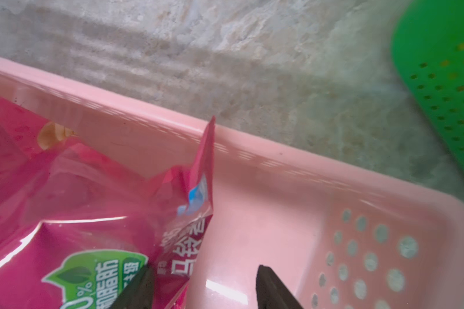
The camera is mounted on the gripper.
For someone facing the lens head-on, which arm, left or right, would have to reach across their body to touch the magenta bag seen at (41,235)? left
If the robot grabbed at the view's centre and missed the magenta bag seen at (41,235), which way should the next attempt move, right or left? left
